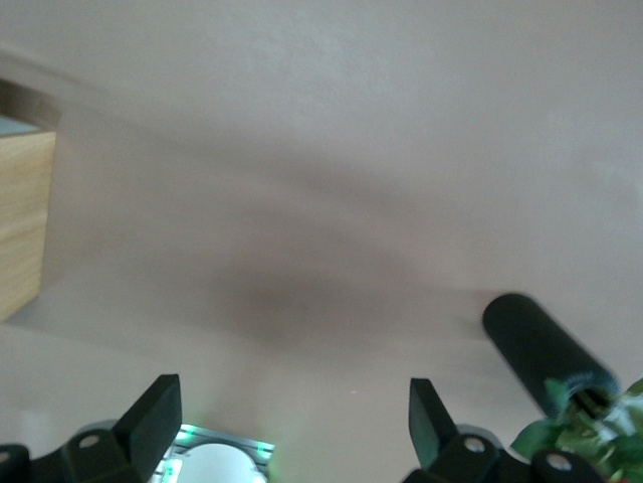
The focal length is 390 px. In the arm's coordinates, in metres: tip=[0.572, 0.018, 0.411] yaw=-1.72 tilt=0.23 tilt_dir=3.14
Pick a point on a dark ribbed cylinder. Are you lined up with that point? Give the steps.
Dark ribbed cylinder: at (532, 342)
Spot straight below the gripper: (302, 189)
Error right in the image ≈ 0.295 m
Error up in the image ≈ -0.183 m
Image right, in the arm's axes = (cos(yaw), sin(yaw)) = (cos(-1.72), sin(-1.72)) = (-0.149, -0.989)
Image up, in the arm's axes = (-sin(yaw), cos(yaw)) = (0.989, -0.149)
Move = error right × image right + error up × image up = 0.295 × (-0.149, -0.989) + (-0.183) × (0.989, -0.149) = (-0.225, -0.264) m
Target = tip + move = (0.572, 0.018) + (-0.225, -0.264) = (0.347, -0.246) m
Distance to move = √((-0.225)² + (-0.264)²) = 0.347 m
Lined up (within 0.02 m)? 0.347 ≥ 0.02, so no
